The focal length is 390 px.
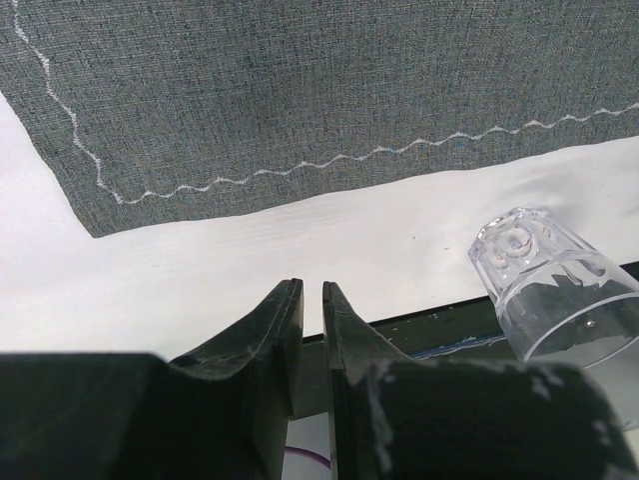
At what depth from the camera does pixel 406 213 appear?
0.250 m

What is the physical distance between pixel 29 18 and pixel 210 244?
13.1 cm

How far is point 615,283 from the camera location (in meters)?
0.211

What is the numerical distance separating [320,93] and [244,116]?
39 millimetres

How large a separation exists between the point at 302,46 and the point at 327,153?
0.056 meters

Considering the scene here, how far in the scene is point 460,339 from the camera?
37.3 cm

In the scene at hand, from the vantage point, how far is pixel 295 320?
0.416 ft

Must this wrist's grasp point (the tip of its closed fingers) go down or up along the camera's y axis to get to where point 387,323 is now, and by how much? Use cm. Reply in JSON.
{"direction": "down", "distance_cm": 5.1}

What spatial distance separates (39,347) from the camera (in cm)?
26.8

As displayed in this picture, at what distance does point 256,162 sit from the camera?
0.206 m

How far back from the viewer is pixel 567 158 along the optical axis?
24.6 centimetres

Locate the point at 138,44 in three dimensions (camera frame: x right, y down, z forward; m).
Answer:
(-0.076, -0.082, 0.159)

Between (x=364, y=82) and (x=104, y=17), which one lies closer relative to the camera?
(x=104, y=17)

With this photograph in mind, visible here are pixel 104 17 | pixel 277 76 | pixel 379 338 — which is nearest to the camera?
pixel 379 338

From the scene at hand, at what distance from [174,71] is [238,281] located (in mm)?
138

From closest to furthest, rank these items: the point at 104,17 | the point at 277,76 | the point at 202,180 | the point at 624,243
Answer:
the point at 104,17, the point at 277,76, the point at 202,180, the point at 624,243

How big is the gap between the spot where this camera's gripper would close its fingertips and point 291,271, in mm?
117

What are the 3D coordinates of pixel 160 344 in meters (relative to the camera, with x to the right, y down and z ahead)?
(-0.123, 0.075, 0.292)

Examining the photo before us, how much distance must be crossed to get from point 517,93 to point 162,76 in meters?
0.178

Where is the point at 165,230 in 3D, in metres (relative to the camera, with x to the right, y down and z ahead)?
(-0.091, -0.008, 0.223)

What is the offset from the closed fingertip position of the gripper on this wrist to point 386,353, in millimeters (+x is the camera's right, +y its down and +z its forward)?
(17, 6, -71)

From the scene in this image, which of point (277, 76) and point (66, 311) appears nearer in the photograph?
point (277, 76)

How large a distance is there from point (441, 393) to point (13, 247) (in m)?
0.254

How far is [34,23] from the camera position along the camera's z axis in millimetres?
147

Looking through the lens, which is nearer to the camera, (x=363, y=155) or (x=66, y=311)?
(x=363, y=155)

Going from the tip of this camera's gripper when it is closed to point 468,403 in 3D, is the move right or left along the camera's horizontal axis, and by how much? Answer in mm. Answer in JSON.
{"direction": "right", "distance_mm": 16}

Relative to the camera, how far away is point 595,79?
0.211 m
